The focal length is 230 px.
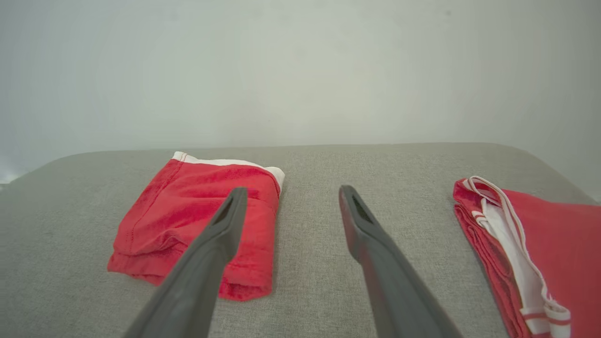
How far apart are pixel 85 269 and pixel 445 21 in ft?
2.31

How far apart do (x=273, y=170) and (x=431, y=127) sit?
461 mm

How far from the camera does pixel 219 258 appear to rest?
7.8cm

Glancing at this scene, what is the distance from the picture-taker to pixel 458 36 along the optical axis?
45.7 centimetres

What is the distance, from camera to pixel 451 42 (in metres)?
0.47

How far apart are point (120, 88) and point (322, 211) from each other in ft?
2.18

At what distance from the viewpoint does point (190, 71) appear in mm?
555

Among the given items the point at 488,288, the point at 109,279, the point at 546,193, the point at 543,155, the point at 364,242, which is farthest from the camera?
the point at 543,155

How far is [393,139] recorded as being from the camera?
0.60m

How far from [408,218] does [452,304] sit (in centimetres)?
9.7

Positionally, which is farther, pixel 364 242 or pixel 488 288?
pixel 488 288

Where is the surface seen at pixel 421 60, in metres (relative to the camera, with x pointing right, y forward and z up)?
(0.259, 0.491, 0.273)

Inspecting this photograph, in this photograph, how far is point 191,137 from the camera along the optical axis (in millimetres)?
658

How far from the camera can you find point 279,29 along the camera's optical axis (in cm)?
48.7

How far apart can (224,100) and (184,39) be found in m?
0.15

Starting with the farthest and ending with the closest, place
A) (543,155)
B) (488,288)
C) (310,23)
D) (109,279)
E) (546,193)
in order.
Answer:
(543,155) → (310,23) → (546,193) → (109,279) → (488,288)

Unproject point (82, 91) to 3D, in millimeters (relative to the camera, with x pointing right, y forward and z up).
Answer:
(-609, 611, 263)

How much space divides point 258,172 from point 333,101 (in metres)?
0.36

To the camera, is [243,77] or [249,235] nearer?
[249,235]

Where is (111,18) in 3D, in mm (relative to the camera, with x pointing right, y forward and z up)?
(-439, 503, 389)

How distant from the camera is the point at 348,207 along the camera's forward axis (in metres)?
0.10

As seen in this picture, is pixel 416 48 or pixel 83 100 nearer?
pixel 416 48

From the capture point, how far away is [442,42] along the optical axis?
1.531ft
